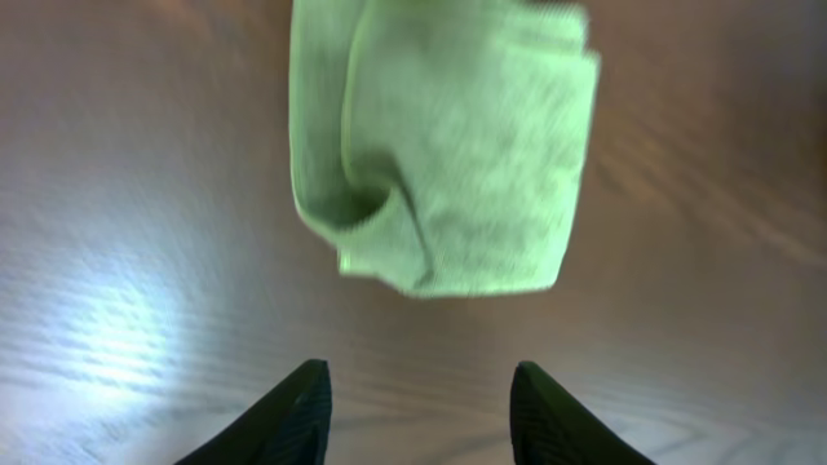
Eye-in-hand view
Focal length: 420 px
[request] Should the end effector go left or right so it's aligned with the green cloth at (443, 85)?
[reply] Right
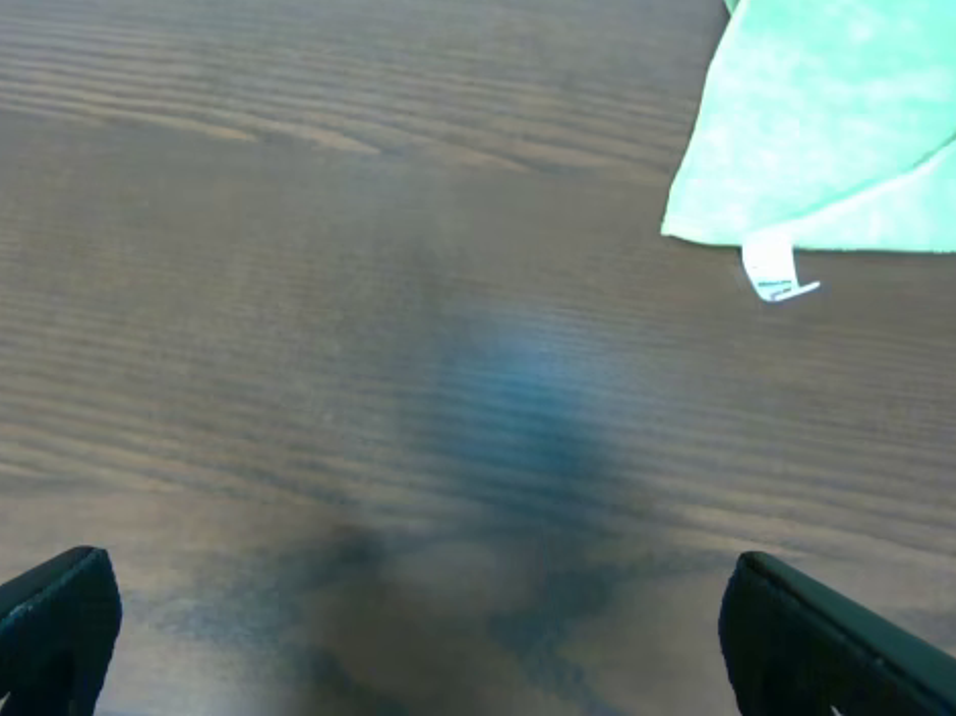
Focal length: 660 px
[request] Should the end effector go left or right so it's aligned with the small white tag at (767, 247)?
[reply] Right
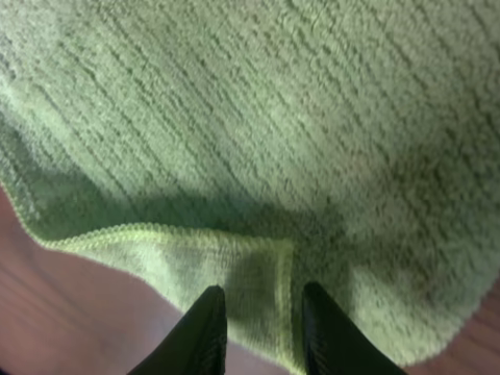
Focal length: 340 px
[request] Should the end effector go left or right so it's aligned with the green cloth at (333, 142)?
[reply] Right
